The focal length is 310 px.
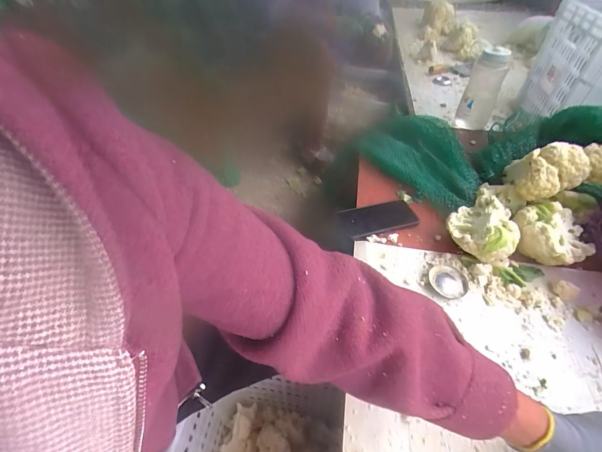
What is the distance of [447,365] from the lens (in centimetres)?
27.0

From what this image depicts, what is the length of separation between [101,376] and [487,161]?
2.767 feet

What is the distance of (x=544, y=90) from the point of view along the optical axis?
82.9cm

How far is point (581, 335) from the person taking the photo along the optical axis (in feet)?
1.555

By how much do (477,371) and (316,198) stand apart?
3.588 feet

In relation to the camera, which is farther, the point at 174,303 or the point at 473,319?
the point at 473,319

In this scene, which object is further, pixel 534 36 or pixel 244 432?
pixel 534 36

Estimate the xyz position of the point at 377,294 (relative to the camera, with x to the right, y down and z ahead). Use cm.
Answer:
(6.6, 6.0, 27.4)

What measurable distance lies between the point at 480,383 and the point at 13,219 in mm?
338

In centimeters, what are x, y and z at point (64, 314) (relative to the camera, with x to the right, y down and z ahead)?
(-9.9, 3.7, 13.1)

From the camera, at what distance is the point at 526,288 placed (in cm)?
51.8

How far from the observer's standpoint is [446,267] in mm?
551

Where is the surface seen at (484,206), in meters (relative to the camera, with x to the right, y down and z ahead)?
(0.336, -0.035, 0.574)

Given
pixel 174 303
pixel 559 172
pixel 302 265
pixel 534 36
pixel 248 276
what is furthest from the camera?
pixel 534 36

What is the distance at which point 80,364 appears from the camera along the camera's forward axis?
0.435 feet

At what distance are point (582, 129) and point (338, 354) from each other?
79.0cm

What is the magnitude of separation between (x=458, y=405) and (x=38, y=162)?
0.333m

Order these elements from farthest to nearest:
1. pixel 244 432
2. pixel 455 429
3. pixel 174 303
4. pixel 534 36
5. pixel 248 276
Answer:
pixel 534 36, pixel 244 432, pixel 455 429, pixel 248 276, pixel 174 303

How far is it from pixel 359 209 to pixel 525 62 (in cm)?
108.8

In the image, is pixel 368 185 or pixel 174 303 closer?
pixel 174 303

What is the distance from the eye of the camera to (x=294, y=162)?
135.7 cm

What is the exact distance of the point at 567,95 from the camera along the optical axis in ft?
2.474

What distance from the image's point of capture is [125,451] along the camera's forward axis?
0.154 meters
